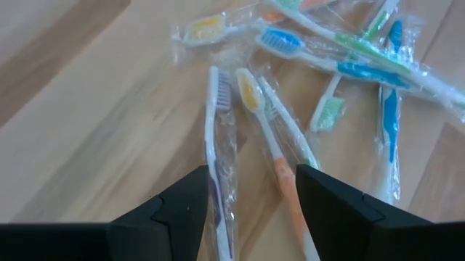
Q1. how much to move the arm left or right and up or down so it lines up with the toothbrush at pixel 219,102
In millimeters, please. Reply in plain English.
A1. For a straight-on approach to the toothbrush at pixel 219,102, shift the end effector 21 mm to the left and 19 mm up.

Q2. Given the gripper's current pointing direction, how far ahead of the fingertips is the toothbrush at pixel 219,102 (millimeters)? Reply in plain English.
A2. The approach depth from the fingertips to the toothbrush at pixel 219,102 is about 65 mm.

